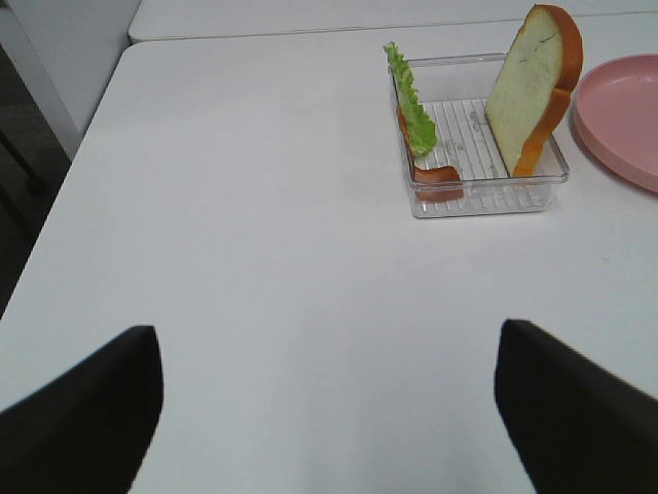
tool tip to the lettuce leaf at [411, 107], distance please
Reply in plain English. I estimate 0.399m.
